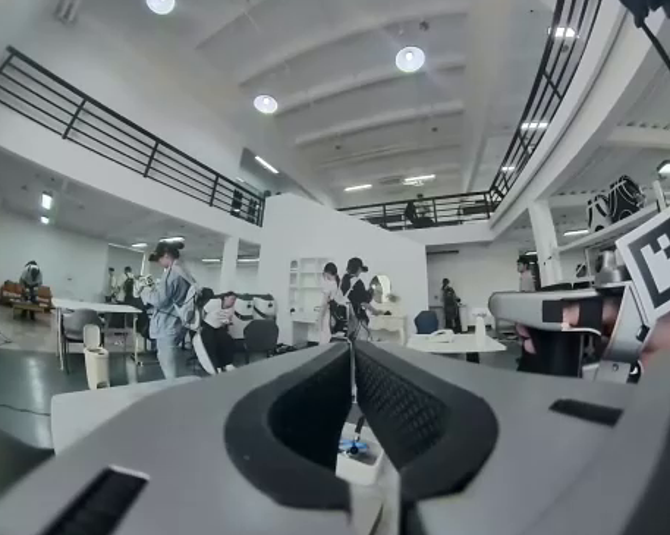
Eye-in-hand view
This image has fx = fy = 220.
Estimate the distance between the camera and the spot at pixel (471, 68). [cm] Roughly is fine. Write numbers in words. two hundred ninety-six centimetres
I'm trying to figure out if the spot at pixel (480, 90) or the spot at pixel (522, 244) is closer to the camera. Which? the spot at pixel (480, 90)
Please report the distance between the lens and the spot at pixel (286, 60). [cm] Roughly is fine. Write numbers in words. three hundred forty-four centimetres
